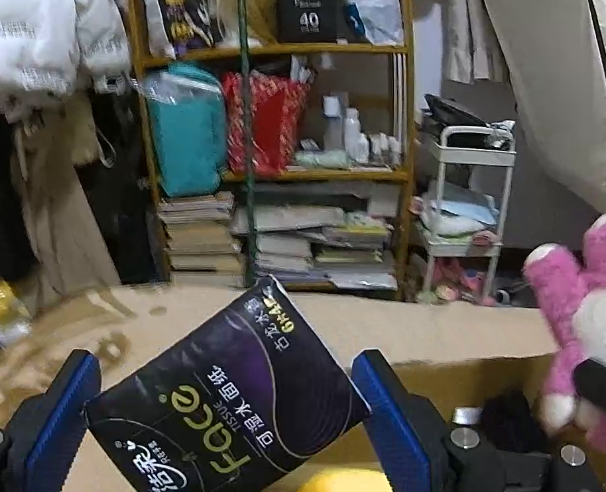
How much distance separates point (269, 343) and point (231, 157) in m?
0.956

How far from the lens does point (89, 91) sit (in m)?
0.932

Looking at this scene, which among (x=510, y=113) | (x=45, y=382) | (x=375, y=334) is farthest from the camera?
(x=510, y=113)

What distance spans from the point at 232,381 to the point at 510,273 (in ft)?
4.888

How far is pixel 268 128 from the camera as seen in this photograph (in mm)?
972

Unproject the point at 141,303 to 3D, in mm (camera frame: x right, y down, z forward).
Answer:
(-209, 76, 502)

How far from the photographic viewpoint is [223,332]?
0.099 m

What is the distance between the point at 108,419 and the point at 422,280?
3.702 feet

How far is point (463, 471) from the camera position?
70mm

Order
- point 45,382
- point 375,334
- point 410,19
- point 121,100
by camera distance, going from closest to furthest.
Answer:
point 45,382, point 375,334, point 410,19, point 121,100

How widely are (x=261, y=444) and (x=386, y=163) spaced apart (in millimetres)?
1045

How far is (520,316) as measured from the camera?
0.484 meters

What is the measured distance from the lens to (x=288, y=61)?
0.926m

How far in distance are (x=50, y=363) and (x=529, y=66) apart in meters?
1.109

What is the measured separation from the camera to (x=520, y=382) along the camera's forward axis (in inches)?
9.95

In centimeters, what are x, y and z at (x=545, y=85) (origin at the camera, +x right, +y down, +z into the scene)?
(58.5, -36.2, 78.0)

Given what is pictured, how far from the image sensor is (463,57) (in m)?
1.019

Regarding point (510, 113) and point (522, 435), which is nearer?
point (522, 435)

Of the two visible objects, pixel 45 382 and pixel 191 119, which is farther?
pixel 191 119

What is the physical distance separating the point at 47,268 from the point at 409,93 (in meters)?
1.044

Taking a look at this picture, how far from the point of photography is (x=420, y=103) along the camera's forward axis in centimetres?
117.6

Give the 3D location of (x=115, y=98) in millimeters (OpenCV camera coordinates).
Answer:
(-527, -434, 1037)

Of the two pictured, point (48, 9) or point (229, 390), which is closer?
point (229, 390)
